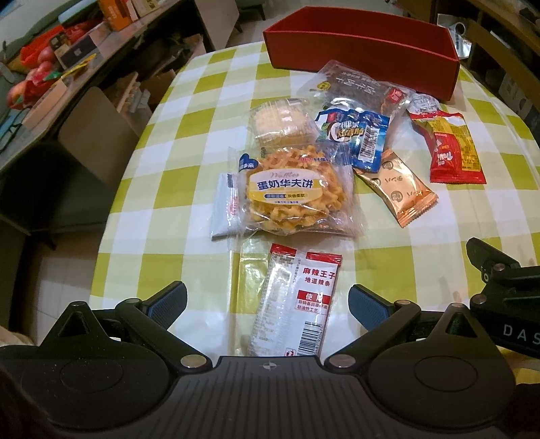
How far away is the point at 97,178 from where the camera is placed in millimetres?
299

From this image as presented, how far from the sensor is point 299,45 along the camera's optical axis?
0.300 metres

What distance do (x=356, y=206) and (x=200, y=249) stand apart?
0.159 meters

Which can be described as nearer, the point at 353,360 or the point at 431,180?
the point at 353,360

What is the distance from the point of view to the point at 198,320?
217 mm

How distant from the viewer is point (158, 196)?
0.289 meters

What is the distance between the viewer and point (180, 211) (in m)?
0.271

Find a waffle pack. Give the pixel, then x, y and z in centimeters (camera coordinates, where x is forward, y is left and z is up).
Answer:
[289, 195], at (19.2, -1.5, 2.6)

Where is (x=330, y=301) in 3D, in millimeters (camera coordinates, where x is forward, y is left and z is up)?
(200, -51, -60)

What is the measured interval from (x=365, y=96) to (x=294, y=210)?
0.602 feet

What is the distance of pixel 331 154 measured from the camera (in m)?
0.244

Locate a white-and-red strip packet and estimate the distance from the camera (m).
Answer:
(294, 302), 0.202 m

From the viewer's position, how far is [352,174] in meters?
0.234

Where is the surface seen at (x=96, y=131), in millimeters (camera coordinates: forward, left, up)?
(285, 251, 141)

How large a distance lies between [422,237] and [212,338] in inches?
8.37

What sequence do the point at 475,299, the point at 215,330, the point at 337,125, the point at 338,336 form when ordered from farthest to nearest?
1. the point at 337,125
2. the point at 215,330
3. the point at 338,336
4. the point at 475,299

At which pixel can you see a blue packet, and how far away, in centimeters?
(357, 138), 23.7 centimeters

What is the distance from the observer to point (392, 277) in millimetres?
198

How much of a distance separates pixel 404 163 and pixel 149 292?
30.3cm

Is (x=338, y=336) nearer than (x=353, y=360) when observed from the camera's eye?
No
